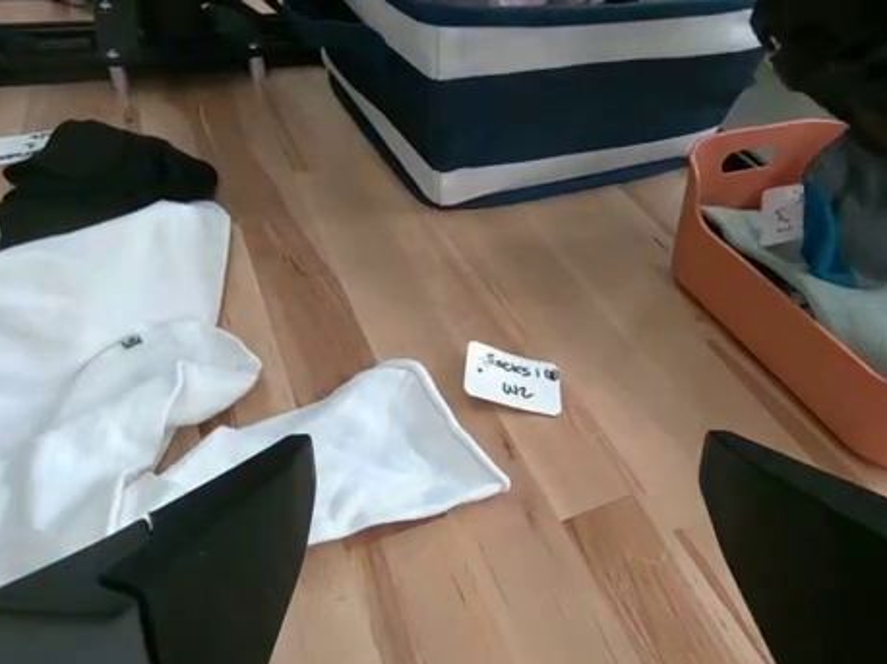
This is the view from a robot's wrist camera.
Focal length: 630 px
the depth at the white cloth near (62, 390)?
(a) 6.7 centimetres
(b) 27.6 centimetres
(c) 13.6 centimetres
(b)
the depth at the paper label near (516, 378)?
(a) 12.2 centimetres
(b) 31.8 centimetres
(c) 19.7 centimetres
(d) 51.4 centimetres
(b)
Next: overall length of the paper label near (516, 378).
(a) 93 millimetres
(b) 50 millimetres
(b)
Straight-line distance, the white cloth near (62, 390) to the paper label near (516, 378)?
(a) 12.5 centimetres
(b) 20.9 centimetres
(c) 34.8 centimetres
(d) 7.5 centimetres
(b)
